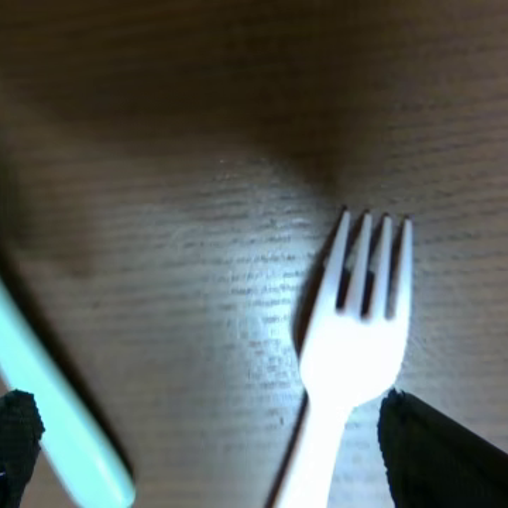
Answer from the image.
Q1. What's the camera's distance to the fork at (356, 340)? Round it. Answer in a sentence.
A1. The fork at (356, 340) has a depth from the camera of 0.12 m.

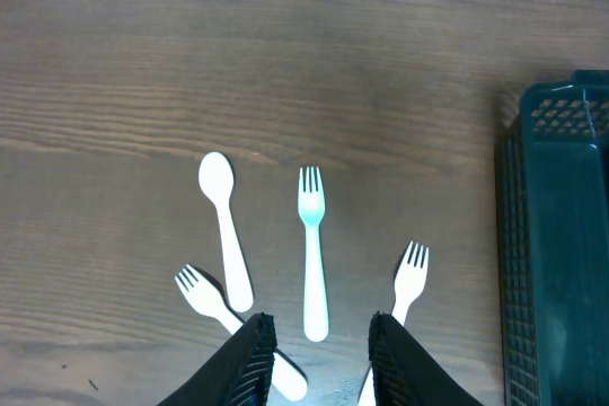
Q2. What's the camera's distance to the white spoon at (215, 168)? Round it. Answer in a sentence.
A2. The white spoon at (215, 168) has a depth from the camera of 0.37 m.

